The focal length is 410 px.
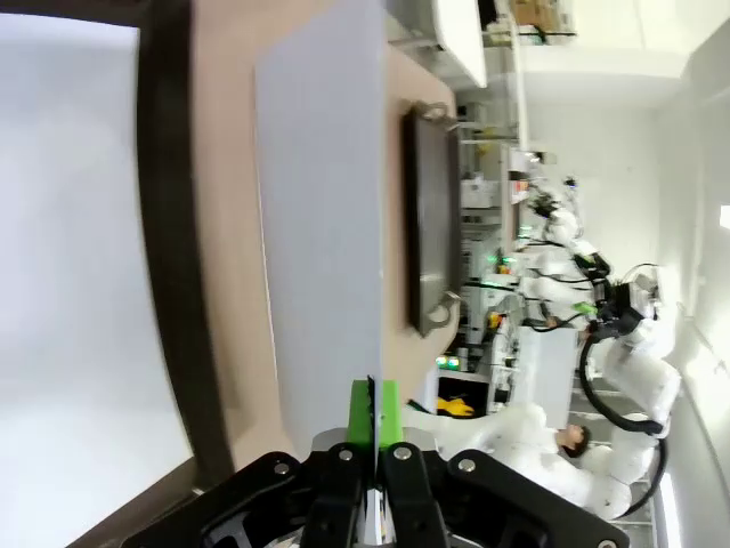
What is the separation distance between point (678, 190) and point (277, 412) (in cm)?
511.0

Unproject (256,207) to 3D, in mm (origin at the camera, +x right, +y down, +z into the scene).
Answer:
(-96, -71, 328)

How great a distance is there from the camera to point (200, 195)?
0.890 ft

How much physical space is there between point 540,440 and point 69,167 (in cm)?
98.9

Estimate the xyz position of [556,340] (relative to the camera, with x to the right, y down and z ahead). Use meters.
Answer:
(1.255, 0.330, 2.593)

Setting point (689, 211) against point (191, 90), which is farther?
point (689, 211)

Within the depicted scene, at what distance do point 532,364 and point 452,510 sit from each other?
2834 millimetres

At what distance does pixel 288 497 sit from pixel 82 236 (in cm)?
18.6

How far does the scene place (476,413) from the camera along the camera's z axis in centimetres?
282.0

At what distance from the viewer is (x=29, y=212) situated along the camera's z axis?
15.4 cm

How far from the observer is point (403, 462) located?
98mm

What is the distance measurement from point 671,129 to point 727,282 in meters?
2.21

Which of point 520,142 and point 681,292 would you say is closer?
point 520,142

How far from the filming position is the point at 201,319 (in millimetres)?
251

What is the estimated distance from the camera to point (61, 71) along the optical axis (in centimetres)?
15.2

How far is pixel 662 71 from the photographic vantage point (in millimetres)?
3167

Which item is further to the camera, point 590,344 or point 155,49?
point 590,344

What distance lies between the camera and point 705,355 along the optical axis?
117.03 inches

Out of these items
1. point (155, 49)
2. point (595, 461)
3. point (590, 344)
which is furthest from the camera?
point (595, 461)

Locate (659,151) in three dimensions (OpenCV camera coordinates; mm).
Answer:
(3623, -1769, 4061)

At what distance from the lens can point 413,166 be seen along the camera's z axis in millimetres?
615

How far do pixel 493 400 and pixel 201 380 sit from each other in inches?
110.42

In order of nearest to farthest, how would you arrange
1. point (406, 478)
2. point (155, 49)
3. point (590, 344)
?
point (406, 478) < point (155, 49) < point (590, 344)
